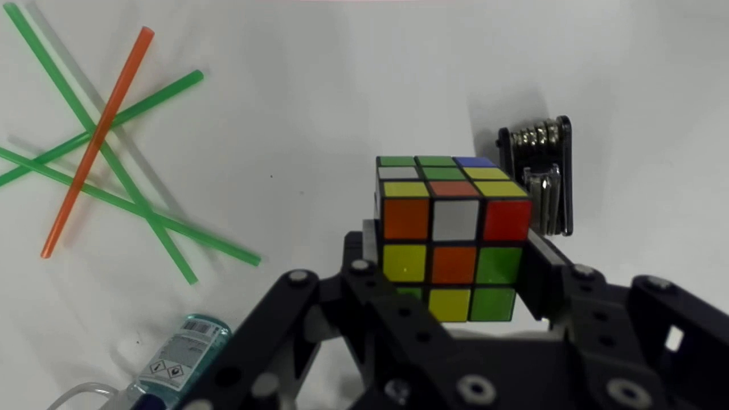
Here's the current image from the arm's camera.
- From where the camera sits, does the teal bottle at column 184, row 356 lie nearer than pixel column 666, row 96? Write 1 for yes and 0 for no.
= 0
